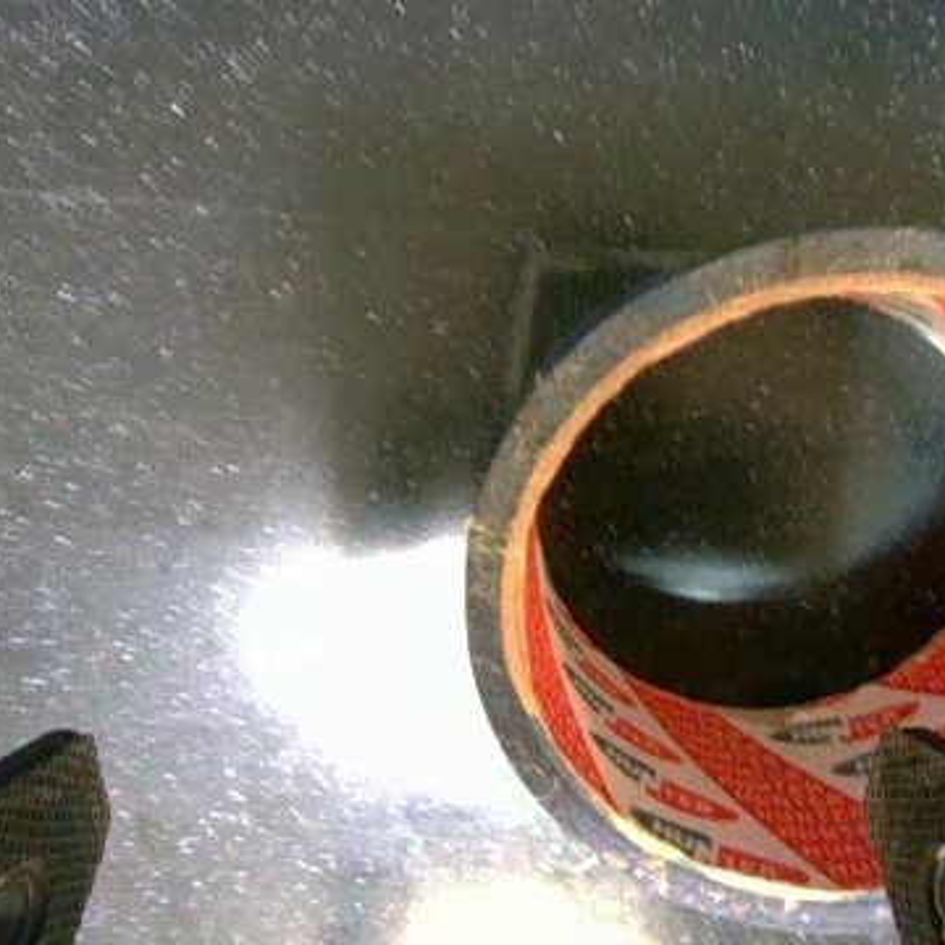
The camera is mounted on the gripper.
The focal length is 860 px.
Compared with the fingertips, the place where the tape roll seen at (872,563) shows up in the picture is higher.
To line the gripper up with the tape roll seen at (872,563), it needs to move 66 mm to the right.
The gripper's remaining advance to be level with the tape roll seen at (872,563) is 54 mm.
